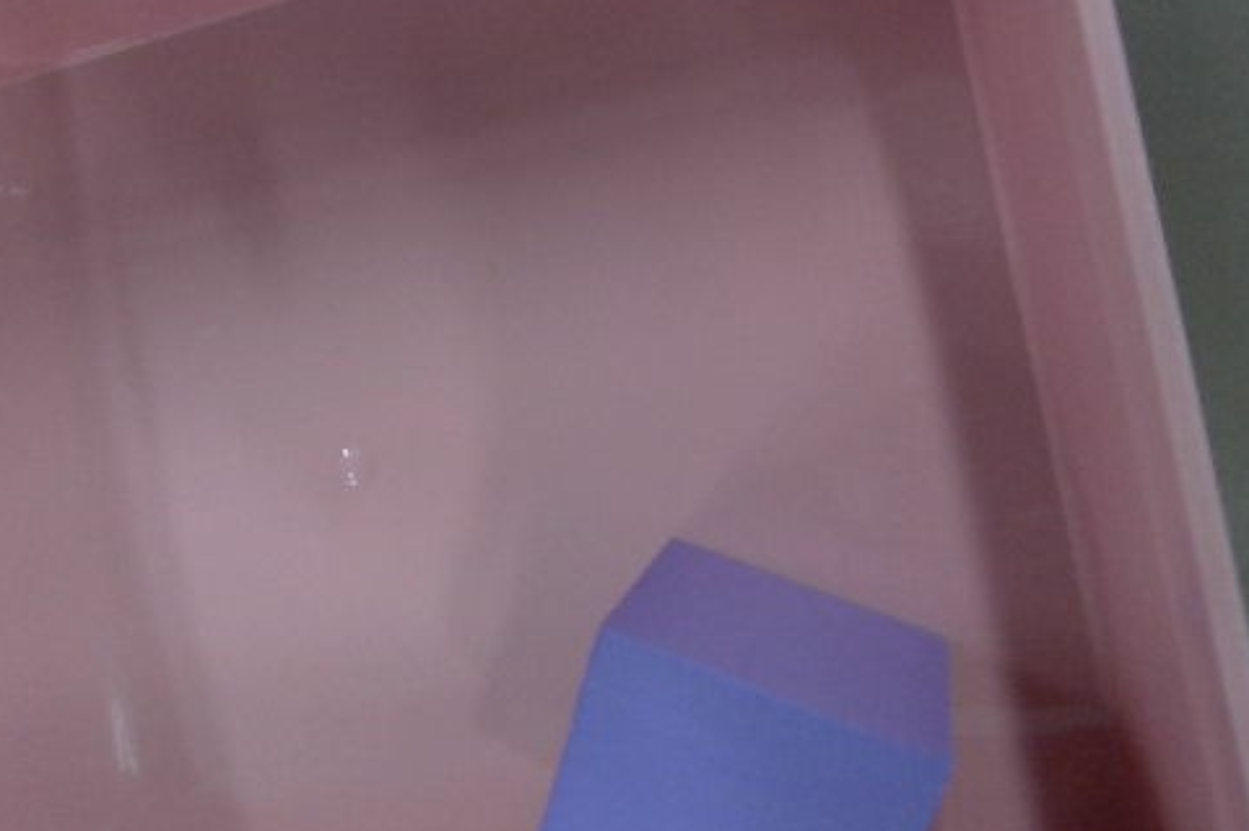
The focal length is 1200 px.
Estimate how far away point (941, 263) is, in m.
0.248
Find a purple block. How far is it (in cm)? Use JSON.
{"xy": [756, 756], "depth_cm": 19.6}
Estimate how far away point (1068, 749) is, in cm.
24.4
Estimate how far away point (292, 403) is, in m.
0.285
